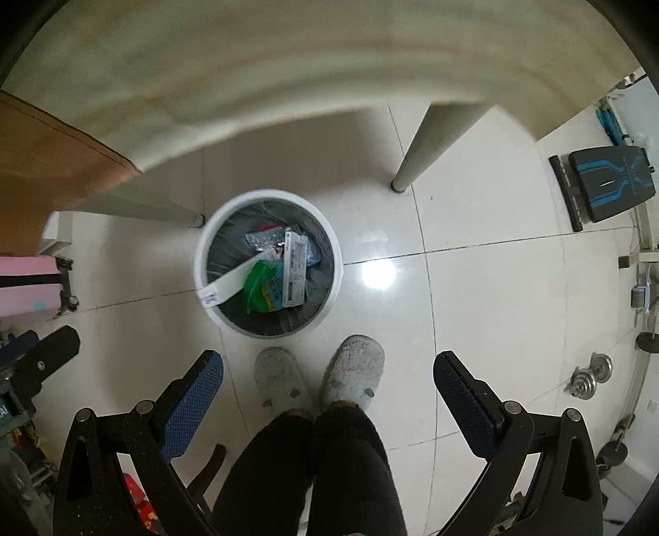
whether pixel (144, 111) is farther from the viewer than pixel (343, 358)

No

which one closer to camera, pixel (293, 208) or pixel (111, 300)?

Pixel (293, 208)

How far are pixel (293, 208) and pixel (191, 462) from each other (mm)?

Approx. 956 millimetres

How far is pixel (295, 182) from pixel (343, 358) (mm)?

Approx. 469 millimetres

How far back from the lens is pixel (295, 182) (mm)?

Approx. 625 millimetres

